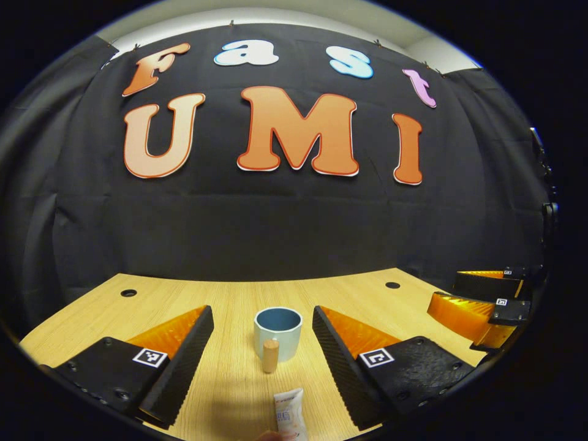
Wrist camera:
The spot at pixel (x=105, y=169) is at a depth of 546 millimetres.
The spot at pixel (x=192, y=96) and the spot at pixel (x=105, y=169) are 505 millimetres apart.
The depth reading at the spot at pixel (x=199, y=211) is 642 millimetres.
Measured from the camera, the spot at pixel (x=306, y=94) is 649 millimetres away.
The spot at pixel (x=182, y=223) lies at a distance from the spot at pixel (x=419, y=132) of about 1126 millimetres.
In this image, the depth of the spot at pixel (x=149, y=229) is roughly 613 millimetres.
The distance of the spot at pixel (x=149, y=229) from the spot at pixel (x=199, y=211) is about 224 millimetres.
